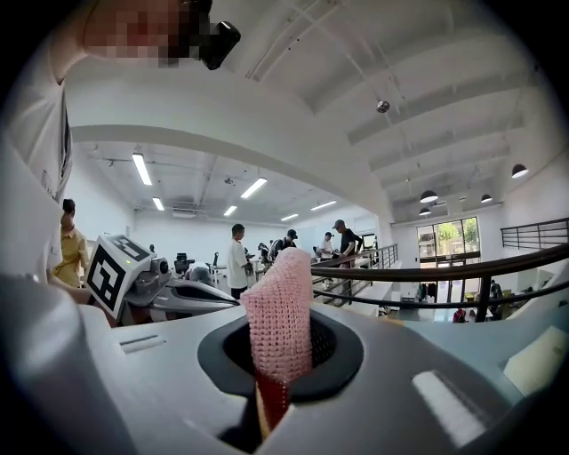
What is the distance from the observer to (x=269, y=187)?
5.008 metres

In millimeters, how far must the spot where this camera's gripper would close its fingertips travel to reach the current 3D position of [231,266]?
1839

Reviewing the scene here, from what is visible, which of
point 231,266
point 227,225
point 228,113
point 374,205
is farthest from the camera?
point 227,225

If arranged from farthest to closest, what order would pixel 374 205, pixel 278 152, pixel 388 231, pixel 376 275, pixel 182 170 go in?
pixel 388 231
pixel 374 205
pixel 182 170
pixel 278 152
pixel 376 275

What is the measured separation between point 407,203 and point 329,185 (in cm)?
627.7

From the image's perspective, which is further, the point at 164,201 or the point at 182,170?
the point at 164,201

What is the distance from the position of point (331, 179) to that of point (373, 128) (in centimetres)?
204.6

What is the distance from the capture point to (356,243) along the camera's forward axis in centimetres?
248.2

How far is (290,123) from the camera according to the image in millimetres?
1551

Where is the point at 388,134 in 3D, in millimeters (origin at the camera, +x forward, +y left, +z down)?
(2428, -2602, -2423)

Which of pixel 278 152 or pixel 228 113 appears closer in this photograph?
pixel 228 113

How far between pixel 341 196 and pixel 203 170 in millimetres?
3537

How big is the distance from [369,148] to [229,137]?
3.788 metres

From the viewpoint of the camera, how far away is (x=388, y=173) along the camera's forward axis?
152.86 inches

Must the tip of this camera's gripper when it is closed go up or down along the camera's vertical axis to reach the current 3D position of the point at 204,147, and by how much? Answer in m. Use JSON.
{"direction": "up", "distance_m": 0.824}

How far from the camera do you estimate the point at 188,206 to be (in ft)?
16.862

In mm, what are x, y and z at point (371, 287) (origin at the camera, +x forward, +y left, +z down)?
(2817, -2131, 1376)

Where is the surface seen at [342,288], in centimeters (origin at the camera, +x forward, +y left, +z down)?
(225.8, -108.1, 105.3)

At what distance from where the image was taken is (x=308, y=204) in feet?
22.363

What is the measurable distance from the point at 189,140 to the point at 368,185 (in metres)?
4.070

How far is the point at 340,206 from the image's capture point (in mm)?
6057

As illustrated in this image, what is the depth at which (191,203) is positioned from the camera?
16.774 ft

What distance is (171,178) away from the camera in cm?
324.4

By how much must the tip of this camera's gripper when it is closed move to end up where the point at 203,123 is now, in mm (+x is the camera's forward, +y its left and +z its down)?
(764, 691, -989)

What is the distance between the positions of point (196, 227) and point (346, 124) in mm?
6683

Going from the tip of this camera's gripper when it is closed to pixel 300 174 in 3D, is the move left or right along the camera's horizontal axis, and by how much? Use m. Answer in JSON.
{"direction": "right", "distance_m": 0.230}

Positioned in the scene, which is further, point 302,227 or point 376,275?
point 302,227
